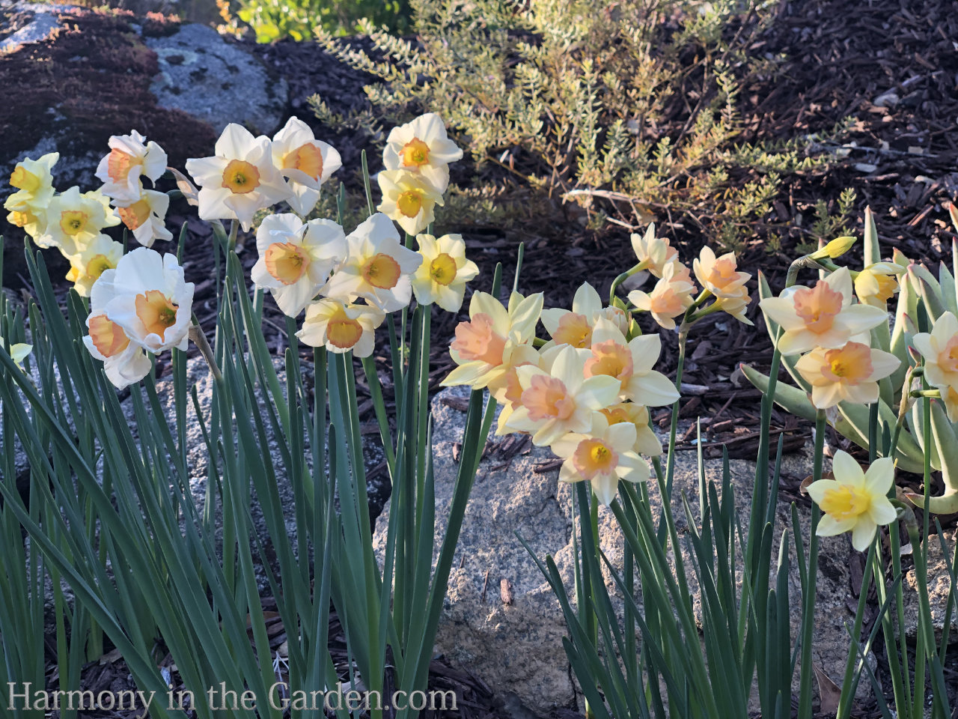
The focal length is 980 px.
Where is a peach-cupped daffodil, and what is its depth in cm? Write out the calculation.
Location: (820, 314)
Edges: (767, 317), (883, 310)
Apparent span = √((883 − 767)² + (317 − 310)²) = 116 px
Physical span ≈ 7.1 cm
Distance = focal length × physical span / apparent span = 980 × 7.1 / 116 = 60.0 cm
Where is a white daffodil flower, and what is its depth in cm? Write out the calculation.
Location: (238, 177)
Edges: (221, 219), (254, 137)
Apparent span = √((254 − 221)² + (219 − 137)²) = 88 px
Physical span ≈ 6.3 cm
Distance = focal length × physical span / apparent span = 980 × 6.3 / 88 = 70.2 cm
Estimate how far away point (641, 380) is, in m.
0.595
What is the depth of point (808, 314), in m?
0.605
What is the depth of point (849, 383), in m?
0.611
